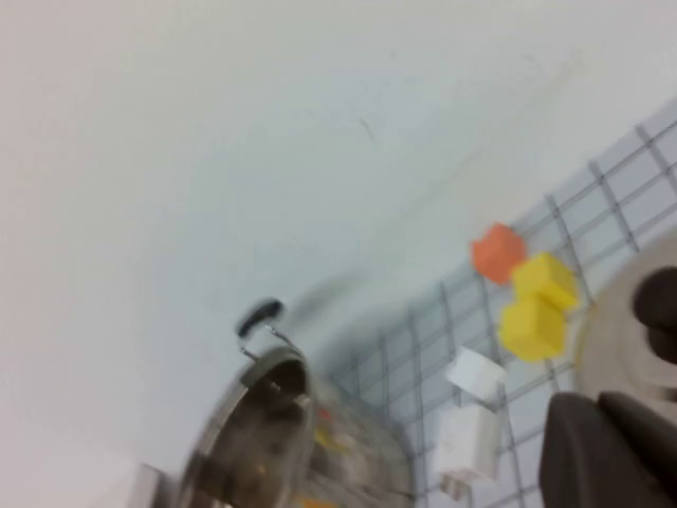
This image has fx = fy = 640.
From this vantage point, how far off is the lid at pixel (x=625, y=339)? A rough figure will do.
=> Close to 42 centimeters.
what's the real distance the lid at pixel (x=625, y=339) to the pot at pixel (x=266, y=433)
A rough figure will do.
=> I get 38 centimeters.
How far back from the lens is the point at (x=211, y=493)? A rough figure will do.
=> The camera is 63 centimeters from the point at (x=211, y=493).
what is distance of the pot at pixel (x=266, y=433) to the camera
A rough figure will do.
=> The camera is 67 centimeters from the pot at pixel (x=266, y=433).
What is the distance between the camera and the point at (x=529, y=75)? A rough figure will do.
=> 56 centimeters, roughly.
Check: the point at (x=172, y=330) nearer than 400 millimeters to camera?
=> no
